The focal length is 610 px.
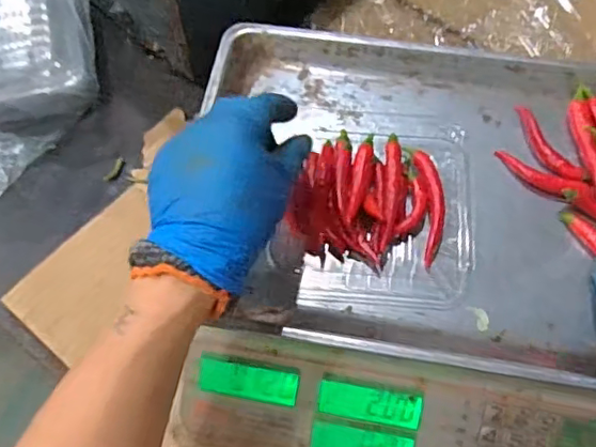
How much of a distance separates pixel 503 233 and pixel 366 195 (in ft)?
0.323

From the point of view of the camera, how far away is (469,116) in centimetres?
46.1

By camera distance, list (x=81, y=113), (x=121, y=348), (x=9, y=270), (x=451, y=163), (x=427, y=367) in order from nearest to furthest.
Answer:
(x=121, y=348) < (x=427, y=367) < (x=451, y=163) < (x=9, y=270) < (x=81, y=113)

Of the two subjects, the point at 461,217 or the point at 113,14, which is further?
the point at 113,14

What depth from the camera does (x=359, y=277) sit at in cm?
40.7

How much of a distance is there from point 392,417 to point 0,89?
1.437 ft

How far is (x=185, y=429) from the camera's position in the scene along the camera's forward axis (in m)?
0.434

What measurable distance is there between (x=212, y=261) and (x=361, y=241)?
13.6 centimetres

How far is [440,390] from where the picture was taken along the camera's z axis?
0.400 meters

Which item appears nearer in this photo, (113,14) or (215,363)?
(215,363)

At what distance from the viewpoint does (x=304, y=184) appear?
41.4 cm

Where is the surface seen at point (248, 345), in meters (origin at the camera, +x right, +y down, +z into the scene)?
(-0.033, 0.082, 0.409)

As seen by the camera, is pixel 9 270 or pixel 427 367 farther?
pixel 9 270

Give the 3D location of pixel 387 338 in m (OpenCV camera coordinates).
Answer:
(0.058, 0.074, 0.395)

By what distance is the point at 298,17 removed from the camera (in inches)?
24.52

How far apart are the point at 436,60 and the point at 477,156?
86 millimetres

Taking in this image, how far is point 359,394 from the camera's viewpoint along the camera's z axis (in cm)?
41.4

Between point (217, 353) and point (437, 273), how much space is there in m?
0.158

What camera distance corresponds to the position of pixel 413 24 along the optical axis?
1.964ft

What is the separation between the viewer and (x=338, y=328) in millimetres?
394

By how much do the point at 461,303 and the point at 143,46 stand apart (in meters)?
0.396

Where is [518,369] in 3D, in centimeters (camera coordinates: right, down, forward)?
(13.8, 9.1, 38.3)

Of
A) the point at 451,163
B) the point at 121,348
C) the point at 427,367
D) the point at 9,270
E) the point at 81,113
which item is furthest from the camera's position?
the point at 81,113
